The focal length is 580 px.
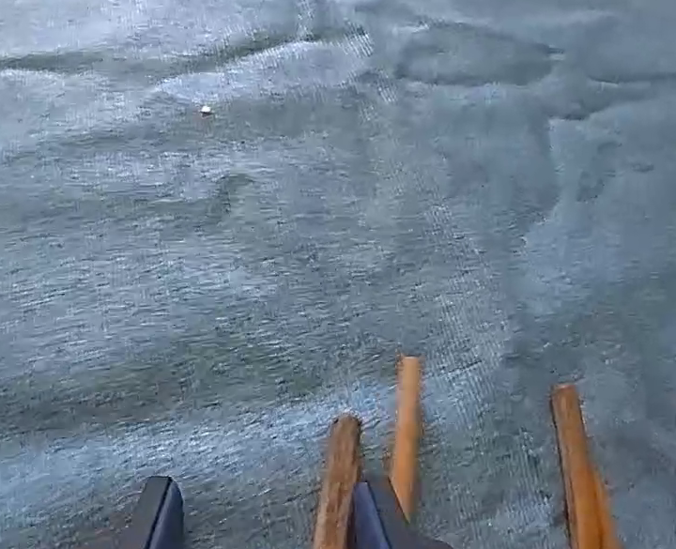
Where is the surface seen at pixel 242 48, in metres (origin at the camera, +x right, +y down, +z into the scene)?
(-0.032, -0.081, 0.192)

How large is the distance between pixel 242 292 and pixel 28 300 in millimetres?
58

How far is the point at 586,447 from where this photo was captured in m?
0.14

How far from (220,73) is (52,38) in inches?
2.71

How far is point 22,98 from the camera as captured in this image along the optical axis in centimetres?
16.9

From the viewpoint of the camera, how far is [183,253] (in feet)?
0.49

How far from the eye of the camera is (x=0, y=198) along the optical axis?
0.490 feet

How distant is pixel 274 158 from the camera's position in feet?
0.56

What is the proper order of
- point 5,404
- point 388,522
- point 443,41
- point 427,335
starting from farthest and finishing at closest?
point 443,41 > point 427,335 > point 5,404 > point 388,522

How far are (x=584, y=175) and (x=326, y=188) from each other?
0.10 m

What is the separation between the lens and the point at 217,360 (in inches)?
5.45

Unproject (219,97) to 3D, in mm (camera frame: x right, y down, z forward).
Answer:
(-37, -58, 178)

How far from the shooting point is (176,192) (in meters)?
0.16

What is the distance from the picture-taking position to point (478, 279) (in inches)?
6.39

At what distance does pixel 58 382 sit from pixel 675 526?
0.18m

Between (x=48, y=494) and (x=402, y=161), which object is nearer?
(x=48, y=494)

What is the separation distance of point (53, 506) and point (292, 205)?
0.10 m

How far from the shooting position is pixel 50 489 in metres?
0.12

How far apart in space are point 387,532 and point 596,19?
0.864 ft

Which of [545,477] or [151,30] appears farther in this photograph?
[151,30]

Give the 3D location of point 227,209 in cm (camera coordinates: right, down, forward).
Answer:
(-3.1, -1.8, 15.9)

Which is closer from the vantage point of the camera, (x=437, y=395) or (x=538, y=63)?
(x=437, y=395)

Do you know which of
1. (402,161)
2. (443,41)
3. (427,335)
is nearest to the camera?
(427,335)
